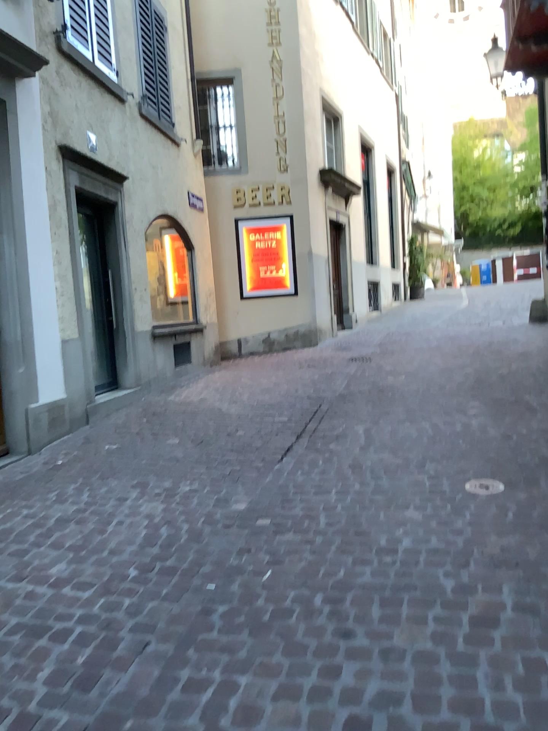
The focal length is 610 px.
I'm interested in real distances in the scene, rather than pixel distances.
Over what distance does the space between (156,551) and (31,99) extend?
3.41 m

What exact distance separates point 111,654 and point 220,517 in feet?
3.97

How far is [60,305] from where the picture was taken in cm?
500

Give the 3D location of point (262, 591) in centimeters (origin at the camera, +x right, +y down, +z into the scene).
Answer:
(-4, 96, 249)

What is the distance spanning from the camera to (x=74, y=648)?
217cm

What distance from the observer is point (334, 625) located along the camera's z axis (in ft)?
7.18

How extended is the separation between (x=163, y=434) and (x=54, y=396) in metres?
0.91

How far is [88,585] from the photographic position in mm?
2615

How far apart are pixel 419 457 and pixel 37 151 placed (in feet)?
11.6

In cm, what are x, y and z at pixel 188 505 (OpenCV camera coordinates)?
(-48, 85, 349)

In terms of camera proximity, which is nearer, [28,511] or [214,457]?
[28,511]

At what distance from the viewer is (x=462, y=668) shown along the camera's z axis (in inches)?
74.4

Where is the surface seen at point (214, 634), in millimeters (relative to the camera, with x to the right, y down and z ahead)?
(-215, 1011, 2221)

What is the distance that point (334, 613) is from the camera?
89.1 inches

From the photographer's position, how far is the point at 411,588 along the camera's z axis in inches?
94.3

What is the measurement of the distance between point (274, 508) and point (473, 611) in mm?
1362

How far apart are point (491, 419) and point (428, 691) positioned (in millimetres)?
2907

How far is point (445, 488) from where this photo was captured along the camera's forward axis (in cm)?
342

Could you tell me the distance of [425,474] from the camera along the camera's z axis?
3.67m
